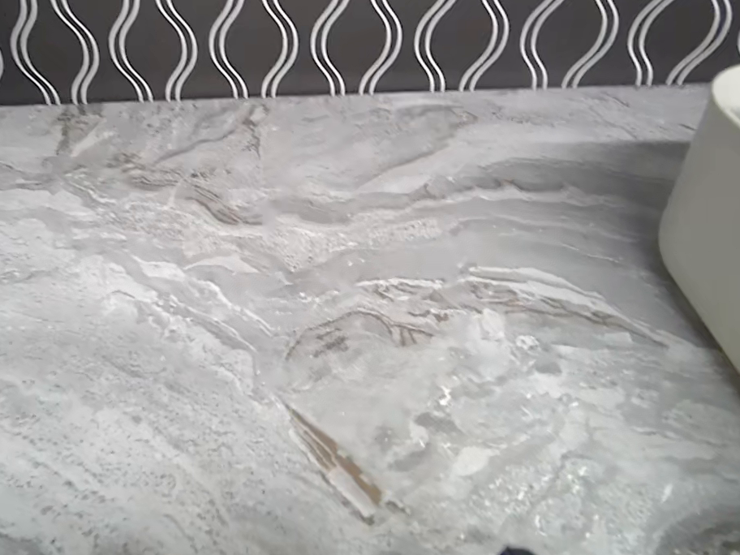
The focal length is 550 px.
- measured depth of the surface at [703, 335]: 275 millimeters
- distance camera to the surface at [156, 423]: 201 millimeters
- the surface at [204, 169] farther than the surface at [117, 398] by: 128 millimeters
- the surface at [344, 342] z distance from camera: 244 millimeters
